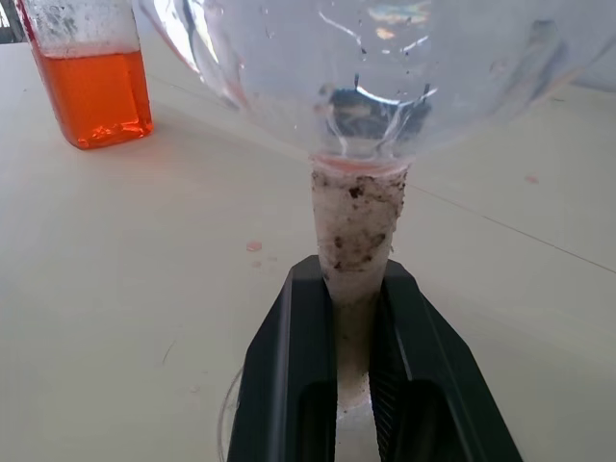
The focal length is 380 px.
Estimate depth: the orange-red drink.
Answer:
roughly 9.4 in
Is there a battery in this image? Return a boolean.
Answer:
false
